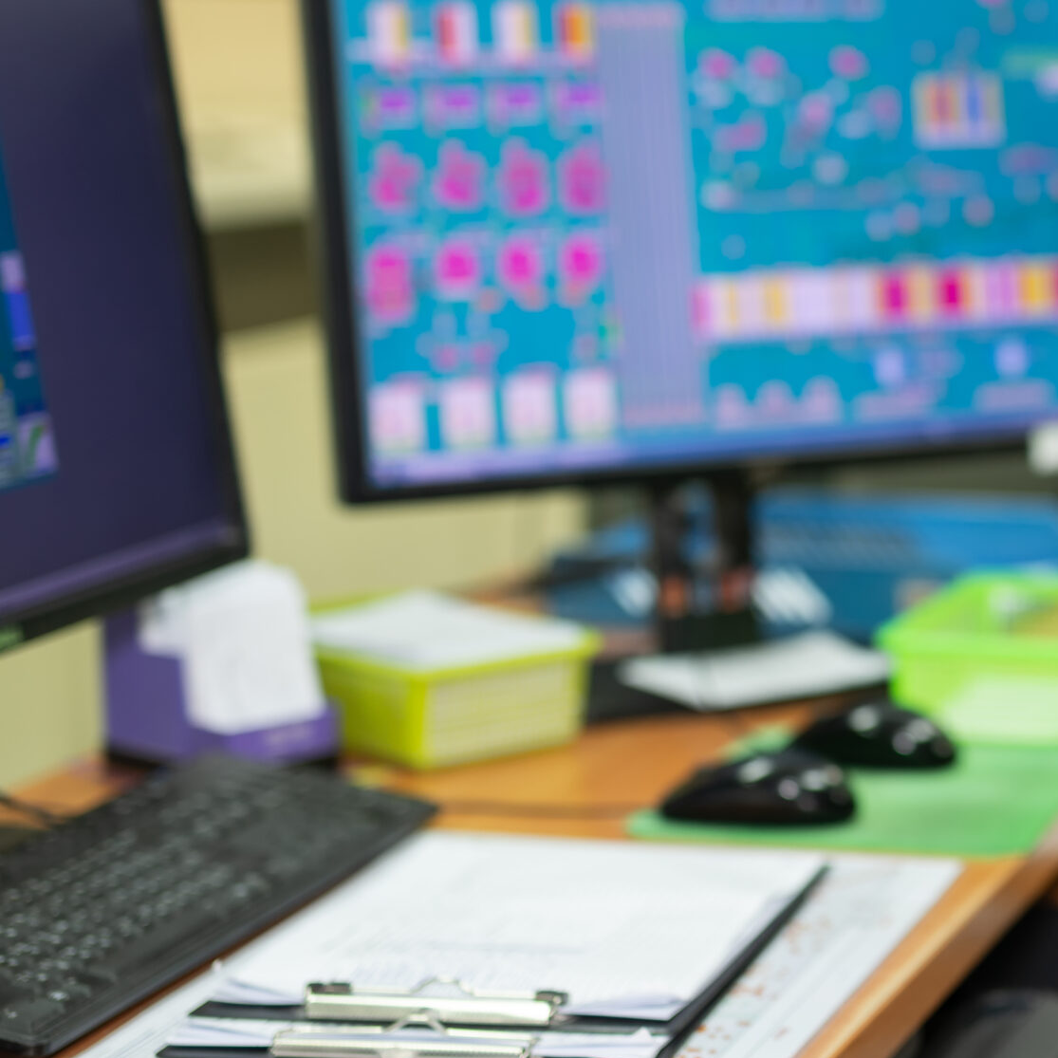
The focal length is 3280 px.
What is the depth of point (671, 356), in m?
1.91
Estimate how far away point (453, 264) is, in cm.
184.7
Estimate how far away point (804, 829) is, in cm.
160.5
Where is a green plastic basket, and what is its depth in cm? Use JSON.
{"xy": [1032, 654], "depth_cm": 179.0}
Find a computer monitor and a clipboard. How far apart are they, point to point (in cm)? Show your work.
Computer monitor: at (707, 195), depth: about 190.8 cm
Clipboard: at (464, 1023), depth: about 133.9 cm
Difference in the image plane: about 38.7 cm
Depth difference = 190.8 - 133.9 = 56.9 cm
Total distance = sqrt(difference in the image plane^2 + depth difference^2) = sqrt(38.7^2 + 56.9^2) = 68.8 cm
